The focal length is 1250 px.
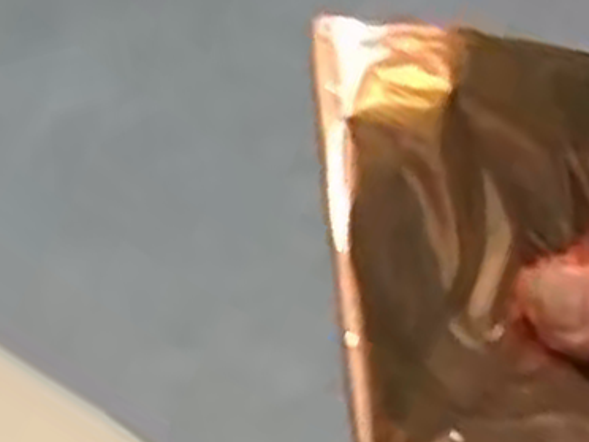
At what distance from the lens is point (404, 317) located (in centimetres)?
26.7

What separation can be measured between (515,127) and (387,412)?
0.08 metres

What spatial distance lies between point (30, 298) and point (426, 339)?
182mm

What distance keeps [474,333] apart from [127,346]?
16.3 centimetres

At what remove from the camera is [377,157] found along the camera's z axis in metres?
0.27

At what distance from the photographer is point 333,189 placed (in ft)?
0.89

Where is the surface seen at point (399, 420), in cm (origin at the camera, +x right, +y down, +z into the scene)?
(2.2, 4.1, 25.6)

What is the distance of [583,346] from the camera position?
284 millimetres

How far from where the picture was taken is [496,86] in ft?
0.95

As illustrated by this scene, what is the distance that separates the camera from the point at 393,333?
0.864ft

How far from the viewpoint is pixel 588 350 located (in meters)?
0.29

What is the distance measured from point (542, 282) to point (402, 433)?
5.5cm

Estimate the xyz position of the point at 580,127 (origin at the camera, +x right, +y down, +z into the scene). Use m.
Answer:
(0.068, -0.022, 0.298)

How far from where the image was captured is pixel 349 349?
0.26m

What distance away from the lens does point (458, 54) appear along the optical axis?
0.938ft

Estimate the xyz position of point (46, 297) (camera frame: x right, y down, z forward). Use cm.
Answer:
(-8.1, 2.5, 41.0)
